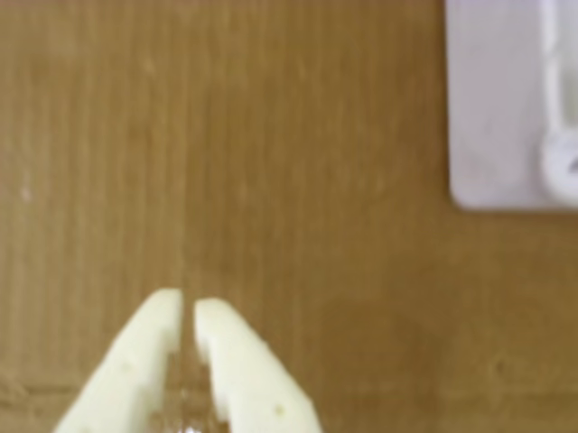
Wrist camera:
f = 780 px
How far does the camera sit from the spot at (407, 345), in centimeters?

Looks like 16.7 cm.

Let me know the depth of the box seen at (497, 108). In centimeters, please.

Roughly 15.8 cm from the viewpoint.

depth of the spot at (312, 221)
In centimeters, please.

I'd say 17.4 cm.

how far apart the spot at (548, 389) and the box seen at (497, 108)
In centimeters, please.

The distance is about 6.1 cm.

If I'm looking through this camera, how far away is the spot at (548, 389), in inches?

Around 6.5 in.

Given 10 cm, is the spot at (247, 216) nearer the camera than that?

no

